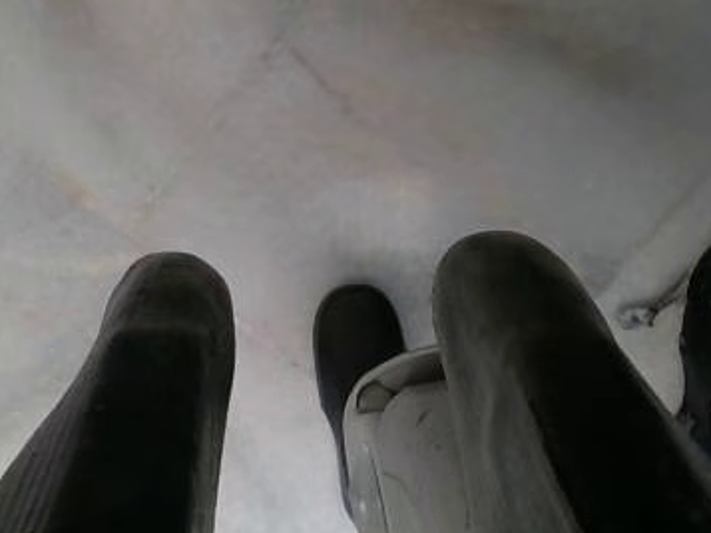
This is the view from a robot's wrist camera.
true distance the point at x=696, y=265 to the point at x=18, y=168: 54 centimeters
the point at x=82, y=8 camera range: 60 centimeters
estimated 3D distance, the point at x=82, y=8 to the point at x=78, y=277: 21 centimeters
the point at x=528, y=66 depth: 64 centimeters
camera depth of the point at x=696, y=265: 67 centimeters
